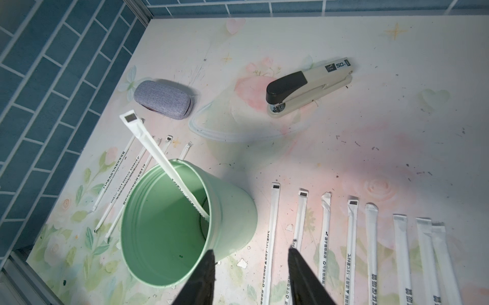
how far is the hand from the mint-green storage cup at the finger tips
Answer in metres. 0.169m.
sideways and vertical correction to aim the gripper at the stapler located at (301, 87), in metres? Translate 0.087m to the right and 0.059m up.
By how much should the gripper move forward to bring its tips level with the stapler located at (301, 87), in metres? Around 0.239m to go.
